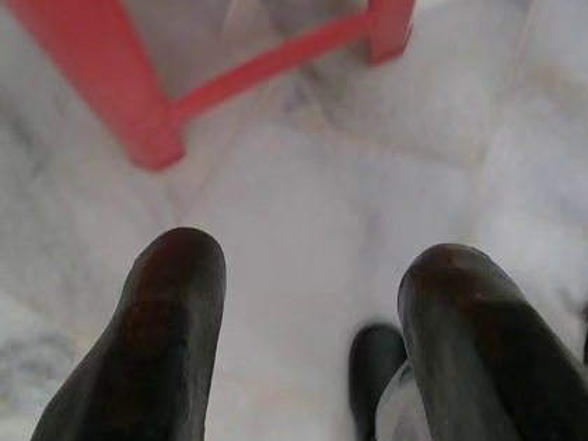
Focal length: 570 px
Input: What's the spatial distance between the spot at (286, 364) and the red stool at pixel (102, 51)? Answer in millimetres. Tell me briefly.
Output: About 399 mm.
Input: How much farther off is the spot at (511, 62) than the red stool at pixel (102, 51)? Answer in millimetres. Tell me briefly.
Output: 296 mm.
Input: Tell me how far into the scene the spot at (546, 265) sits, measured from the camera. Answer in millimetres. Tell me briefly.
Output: 654 mm or so.
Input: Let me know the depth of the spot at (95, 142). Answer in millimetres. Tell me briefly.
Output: 654 mm, roughly.
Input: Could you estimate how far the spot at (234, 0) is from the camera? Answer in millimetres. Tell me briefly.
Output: Maybe 669 mm.
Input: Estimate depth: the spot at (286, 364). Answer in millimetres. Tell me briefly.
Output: Close to 638 mm.
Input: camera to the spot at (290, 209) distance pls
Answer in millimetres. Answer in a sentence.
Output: It's roughly 652 mm from the lens.
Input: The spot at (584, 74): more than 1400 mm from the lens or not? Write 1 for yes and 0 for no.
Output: 0
